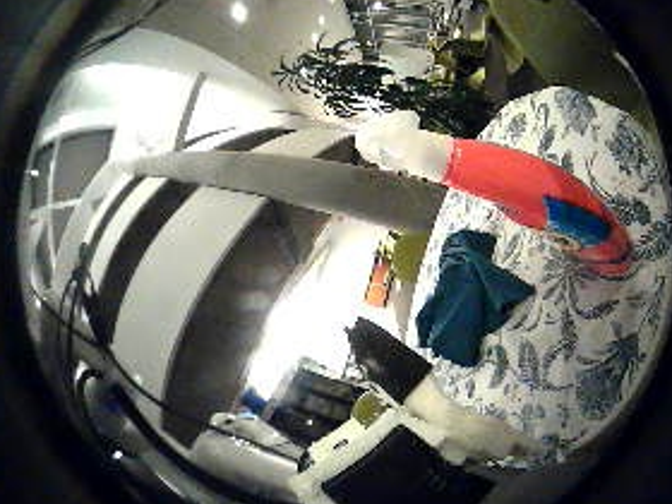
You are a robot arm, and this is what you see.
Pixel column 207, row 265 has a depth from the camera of 1.62 m.
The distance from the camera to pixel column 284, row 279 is 3.12 m.
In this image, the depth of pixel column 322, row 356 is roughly 4.32 m.
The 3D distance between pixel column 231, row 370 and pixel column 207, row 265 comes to 1.83 m.
